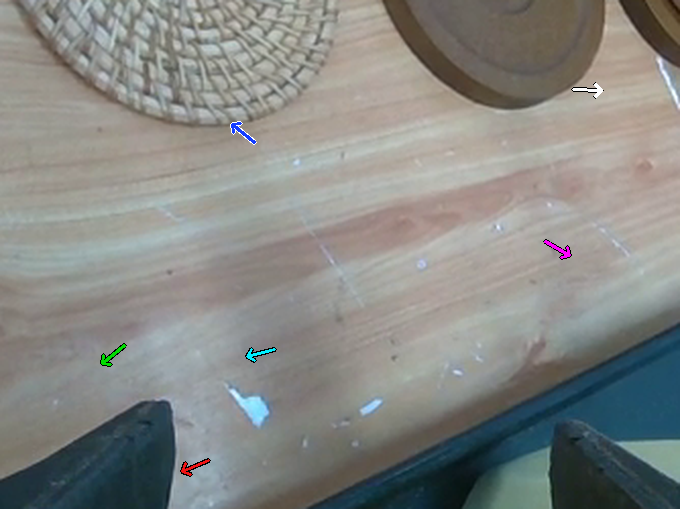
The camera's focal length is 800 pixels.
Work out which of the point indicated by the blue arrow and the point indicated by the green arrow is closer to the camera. point indicated by the green arrow
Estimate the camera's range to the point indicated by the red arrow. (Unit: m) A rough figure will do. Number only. 0.22
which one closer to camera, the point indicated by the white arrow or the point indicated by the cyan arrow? point indicated by the cyan arrow
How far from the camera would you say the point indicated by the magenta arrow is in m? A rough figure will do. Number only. 0.32
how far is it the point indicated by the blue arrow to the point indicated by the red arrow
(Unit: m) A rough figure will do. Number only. 0.11
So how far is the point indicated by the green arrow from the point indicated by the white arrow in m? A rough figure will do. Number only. 0.24
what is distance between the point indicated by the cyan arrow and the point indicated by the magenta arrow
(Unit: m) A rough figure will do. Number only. 0.14
